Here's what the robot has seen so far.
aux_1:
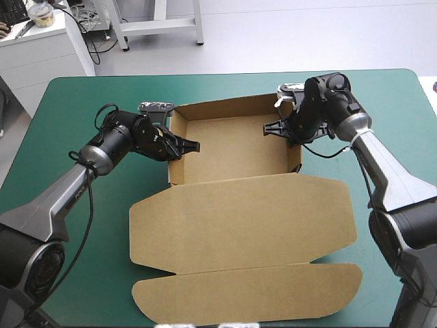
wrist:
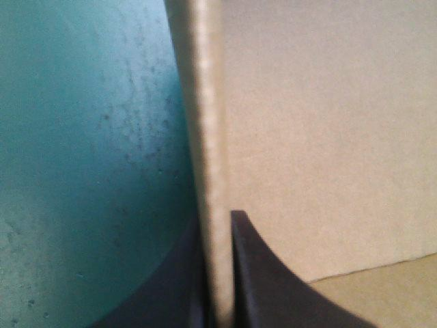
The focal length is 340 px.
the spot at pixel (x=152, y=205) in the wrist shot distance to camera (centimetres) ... 21
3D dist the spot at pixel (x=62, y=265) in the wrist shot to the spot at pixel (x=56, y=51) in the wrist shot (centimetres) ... 13
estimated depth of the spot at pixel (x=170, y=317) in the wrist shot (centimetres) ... 6
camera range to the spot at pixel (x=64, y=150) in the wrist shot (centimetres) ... 20
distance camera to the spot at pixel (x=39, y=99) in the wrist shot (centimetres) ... 20
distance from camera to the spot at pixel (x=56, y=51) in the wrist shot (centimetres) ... 21
